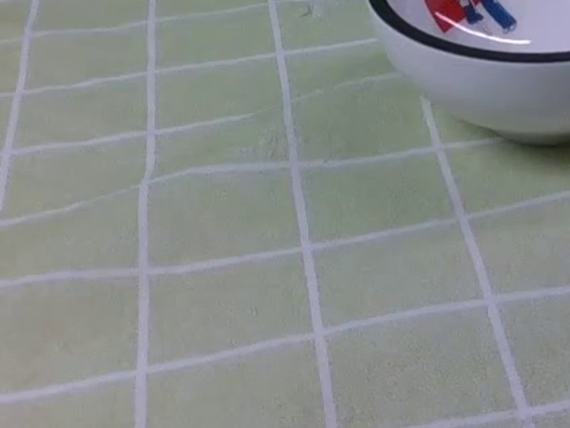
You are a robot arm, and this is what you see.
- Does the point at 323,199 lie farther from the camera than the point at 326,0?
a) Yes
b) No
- b
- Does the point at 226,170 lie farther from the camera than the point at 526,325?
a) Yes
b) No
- a
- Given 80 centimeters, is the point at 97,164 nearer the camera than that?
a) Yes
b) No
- a
